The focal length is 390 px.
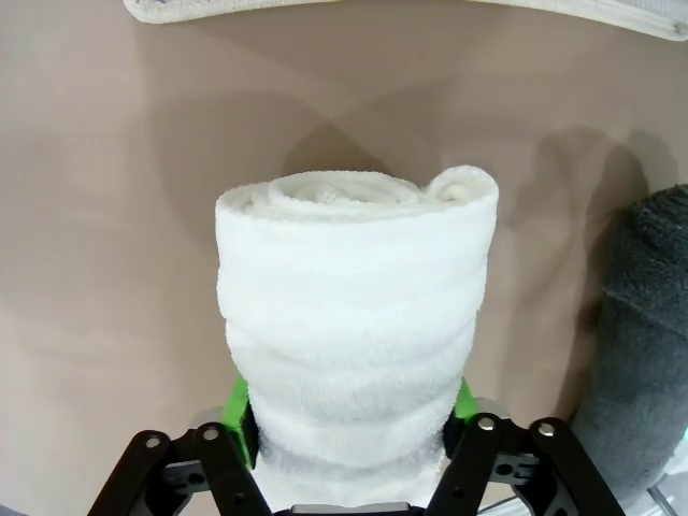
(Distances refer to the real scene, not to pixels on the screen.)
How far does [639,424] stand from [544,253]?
101 millimetres

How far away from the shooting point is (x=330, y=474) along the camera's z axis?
10.6 centimetres

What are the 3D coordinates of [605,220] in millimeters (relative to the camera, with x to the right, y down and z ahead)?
(134, -22, 167)

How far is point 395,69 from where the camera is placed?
0.437 feet

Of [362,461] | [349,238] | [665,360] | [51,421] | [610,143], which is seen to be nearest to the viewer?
[349,238]

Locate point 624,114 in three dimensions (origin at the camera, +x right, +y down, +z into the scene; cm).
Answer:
(13.9, -7.4, 14.7)

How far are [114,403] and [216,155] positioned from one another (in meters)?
0.143

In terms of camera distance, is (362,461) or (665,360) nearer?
(362,461)

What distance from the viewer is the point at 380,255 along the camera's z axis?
0.265 ft

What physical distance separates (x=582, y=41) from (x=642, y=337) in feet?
0.443

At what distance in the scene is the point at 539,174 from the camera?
0.507 feet

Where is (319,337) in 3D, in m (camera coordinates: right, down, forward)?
(-0.005, 0.017, 0.088)

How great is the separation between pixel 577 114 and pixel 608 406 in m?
0.142

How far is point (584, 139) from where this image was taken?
0.150 meters

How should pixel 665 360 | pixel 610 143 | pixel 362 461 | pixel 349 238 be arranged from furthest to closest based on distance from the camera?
pixel 610 143, pixel 665 360, pixel 362 461, pixel 349 238

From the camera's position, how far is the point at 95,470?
194 millimetres

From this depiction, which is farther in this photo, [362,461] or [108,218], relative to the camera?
[108,218]

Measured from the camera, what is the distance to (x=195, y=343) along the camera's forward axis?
0.546 ft

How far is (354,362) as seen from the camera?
0.090 m

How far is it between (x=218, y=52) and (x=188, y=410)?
167mm

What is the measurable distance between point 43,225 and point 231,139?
97 mm

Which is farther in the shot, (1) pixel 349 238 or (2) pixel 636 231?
(2) pixel 636 231

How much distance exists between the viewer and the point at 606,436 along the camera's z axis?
0.156 meters
